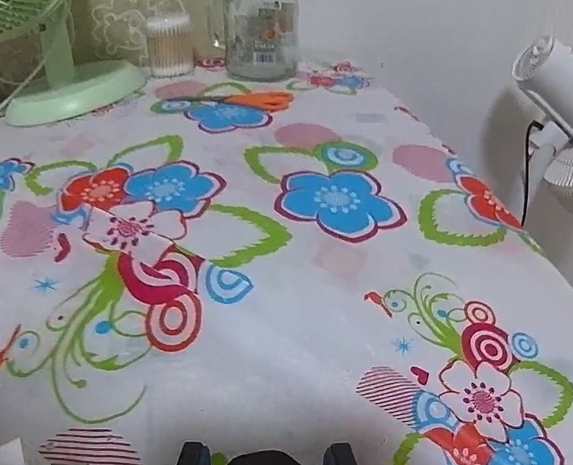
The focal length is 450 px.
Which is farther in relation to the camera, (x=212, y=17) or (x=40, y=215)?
(x=212, y=17)

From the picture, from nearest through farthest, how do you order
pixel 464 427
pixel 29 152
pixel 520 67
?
pixel 464 427 < pixel 29 152 < pixel 520 67

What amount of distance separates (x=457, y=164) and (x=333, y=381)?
0.787 feet

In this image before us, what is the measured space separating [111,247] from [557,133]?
621 millimetres

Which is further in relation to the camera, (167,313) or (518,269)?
(518,269)

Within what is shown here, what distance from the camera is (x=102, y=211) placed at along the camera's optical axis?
0.275 meters

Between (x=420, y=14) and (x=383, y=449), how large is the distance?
2.099 ft

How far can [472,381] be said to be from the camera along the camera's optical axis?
6.98 inches

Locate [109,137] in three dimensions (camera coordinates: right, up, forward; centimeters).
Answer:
(-15.2, 9.0, 37.6)

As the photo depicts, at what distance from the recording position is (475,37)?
2.096 ft

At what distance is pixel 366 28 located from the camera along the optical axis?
615 mm

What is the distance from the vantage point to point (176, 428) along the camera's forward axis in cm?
15.6

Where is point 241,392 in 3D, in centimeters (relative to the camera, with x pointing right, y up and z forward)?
(-1.8, -6.3, 17.0)

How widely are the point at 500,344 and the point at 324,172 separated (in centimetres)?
17.2

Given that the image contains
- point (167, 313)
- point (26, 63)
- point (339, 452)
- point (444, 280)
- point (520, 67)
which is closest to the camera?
point (339, 452)

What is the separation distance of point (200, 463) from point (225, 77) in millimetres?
479

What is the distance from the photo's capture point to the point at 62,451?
0.473ft

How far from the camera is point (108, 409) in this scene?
0.161 meters

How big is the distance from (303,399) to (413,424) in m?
0.045

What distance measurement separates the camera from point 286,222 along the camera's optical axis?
0.871 ft

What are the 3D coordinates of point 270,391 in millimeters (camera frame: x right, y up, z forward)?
(-6, -62, 170)

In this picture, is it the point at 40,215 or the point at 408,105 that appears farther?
the point at 408,105

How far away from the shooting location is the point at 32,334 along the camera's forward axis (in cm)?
19.2
